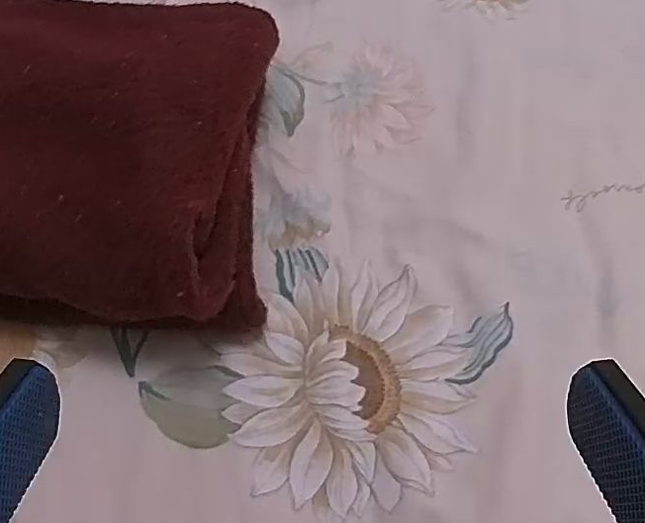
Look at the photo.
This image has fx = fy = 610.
### Estimate the camera's range to the garment at pixel <79, 153>. Roughly is fine.
12 inches

### Estimate the true distance between the spot at pixel <82, 516> and the garment at pixel <79, 153>. Roughly is fine.
7 inches

### Distance of the spot at pixel <454, 82> relative to the spot at pixel <598, 160>? Roughly is fine.
5 inches

### For this image, determine the depth of the spot at pixel <75, 391>. Roughly is fine.
12 inches

